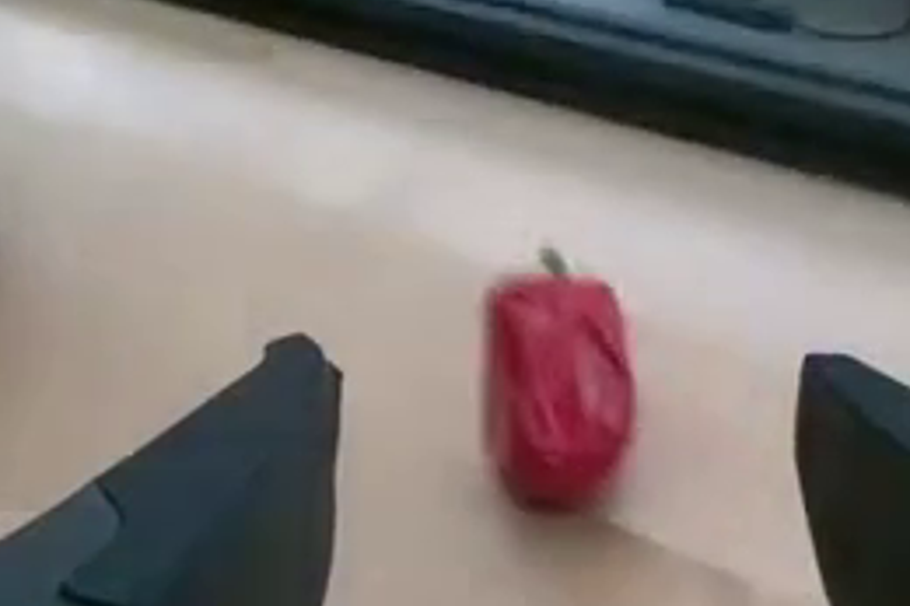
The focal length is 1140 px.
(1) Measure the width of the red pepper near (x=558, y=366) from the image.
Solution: Approximately 2.3 cm
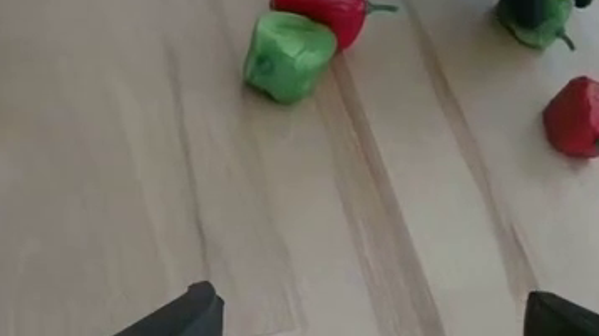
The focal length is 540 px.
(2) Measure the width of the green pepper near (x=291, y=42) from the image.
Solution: Approximately 2.6 cm
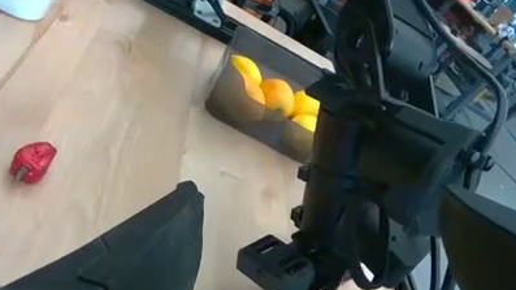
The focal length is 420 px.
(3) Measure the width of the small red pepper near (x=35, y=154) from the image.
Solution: Approximately 2.7 cm
